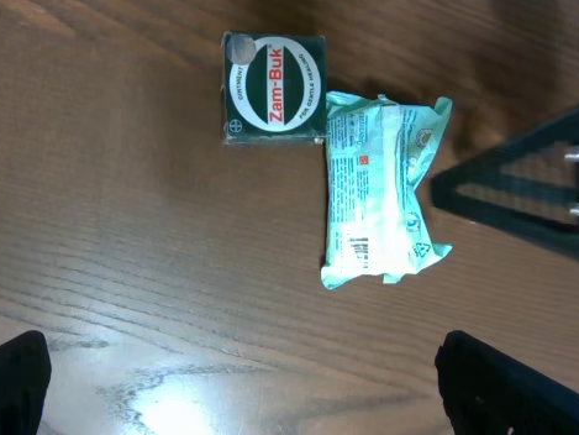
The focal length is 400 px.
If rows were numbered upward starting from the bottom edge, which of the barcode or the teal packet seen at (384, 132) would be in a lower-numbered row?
the barcode
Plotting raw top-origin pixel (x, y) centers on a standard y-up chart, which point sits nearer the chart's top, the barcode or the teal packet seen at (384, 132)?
the barcode
